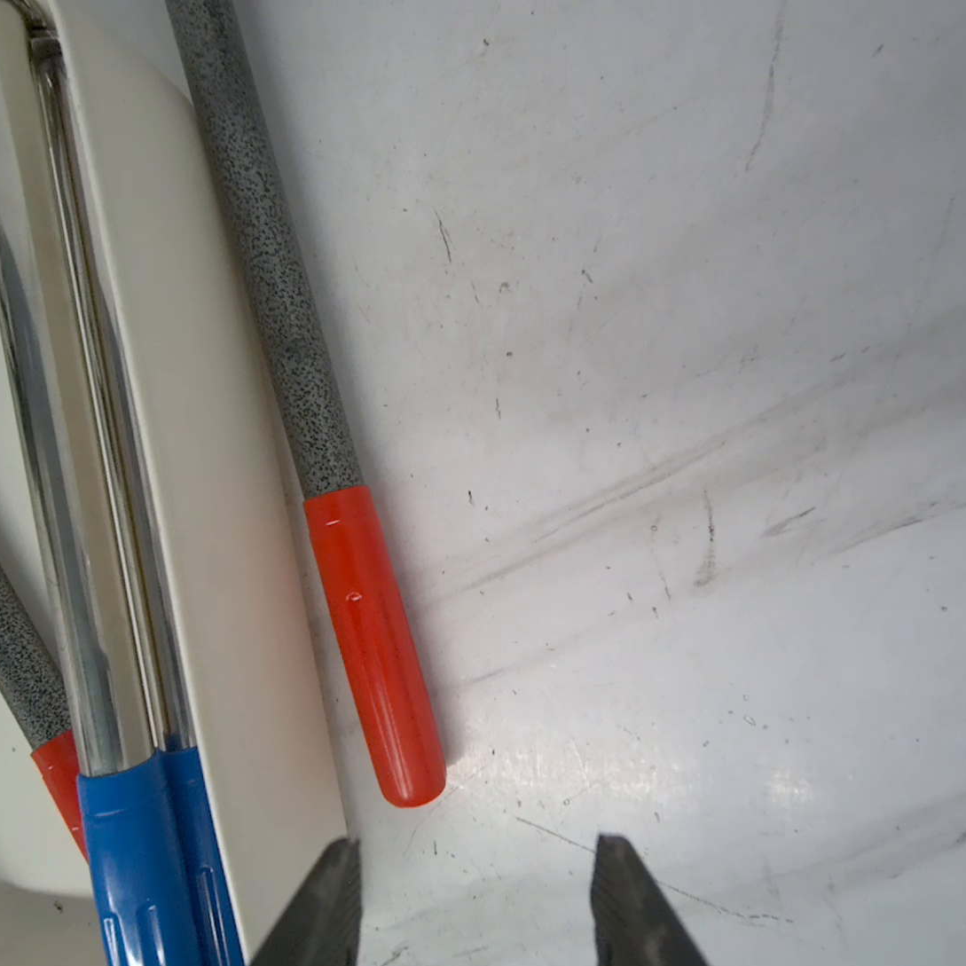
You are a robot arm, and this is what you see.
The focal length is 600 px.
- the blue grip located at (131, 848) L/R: left
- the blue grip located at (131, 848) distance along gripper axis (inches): 2.7
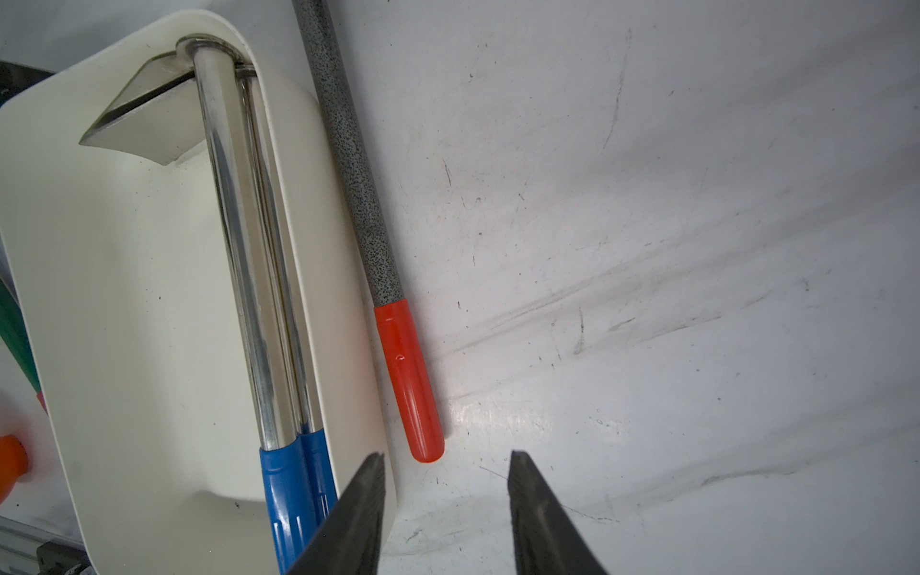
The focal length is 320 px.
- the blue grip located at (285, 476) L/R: left
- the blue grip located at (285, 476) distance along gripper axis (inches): 2.8
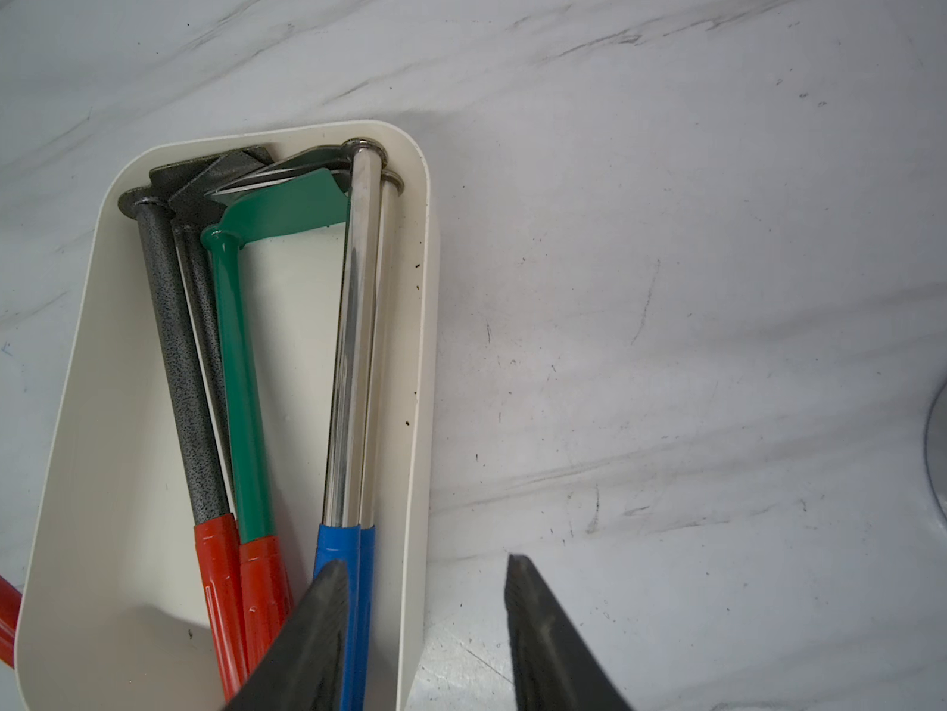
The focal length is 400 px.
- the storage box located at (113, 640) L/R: left
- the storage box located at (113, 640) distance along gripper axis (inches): 4.4
